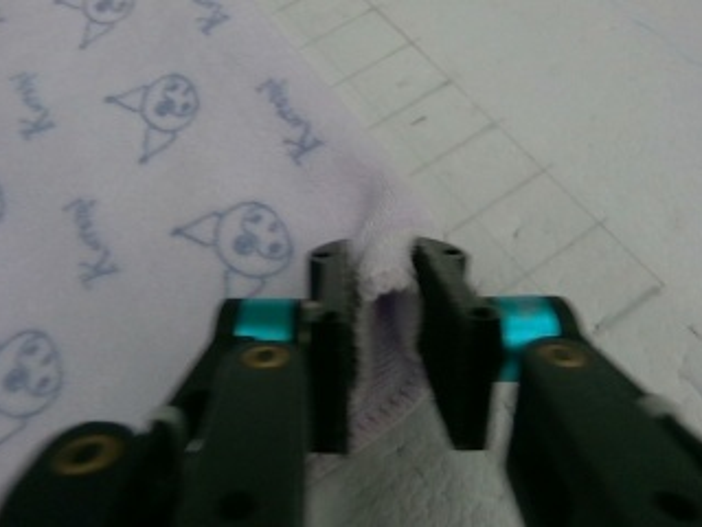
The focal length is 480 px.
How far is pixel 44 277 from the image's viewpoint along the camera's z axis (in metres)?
0.108

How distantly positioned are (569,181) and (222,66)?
0.332ft

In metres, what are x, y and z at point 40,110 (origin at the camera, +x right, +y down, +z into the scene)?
(-0.094, -0.046, 0.140)

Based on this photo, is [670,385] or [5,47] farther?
[5,47]

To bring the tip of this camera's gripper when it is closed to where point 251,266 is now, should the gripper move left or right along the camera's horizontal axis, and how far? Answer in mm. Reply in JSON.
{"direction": "left", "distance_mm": 26}

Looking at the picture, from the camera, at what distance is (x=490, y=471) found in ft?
0.297

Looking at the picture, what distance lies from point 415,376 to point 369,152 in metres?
0.053

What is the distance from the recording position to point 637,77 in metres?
0.136

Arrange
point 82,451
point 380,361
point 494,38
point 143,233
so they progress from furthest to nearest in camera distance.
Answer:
point 494,38
point 143,233
point 380,361
point 82,451

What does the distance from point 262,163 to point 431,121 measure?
4.9 cm

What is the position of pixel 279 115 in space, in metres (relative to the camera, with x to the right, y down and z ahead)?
(-0.019, -0.039, 0.126)

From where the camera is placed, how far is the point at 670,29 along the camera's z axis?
0.465 ft

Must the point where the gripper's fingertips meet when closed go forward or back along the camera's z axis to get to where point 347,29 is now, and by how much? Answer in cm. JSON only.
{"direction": "forward", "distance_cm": 3.6}

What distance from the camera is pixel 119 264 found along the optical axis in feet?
0.356

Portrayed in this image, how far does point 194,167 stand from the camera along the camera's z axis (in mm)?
121

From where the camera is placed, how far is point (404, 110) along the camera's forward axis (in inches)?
5.32

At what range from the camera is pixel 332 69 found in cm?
14.1

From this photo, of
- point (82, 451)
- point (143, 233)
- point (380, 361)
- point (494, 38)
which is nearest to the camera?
point (82, 451)

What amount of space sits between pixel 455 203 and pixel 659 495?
84 millimetres

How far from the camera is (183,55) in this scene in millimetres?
143

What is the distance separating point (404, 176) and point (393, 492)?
0.226 ft

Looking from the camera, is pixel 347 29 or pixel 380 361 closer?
pixel 380 361

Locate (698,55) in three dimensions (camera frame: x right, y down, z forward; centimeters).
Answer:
(9.8, -5.9, 13.7)

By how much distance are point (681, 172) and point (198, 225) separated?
12.1cm

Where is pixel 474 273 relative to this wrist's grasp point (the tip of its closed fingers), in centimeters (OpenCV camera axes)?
(2.5, -0.4, 0.2)

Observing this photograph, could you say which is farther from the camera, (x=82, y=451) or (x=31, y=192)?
(x=31, y=192)

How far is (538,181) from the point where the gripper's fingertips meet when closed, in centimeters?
5.3
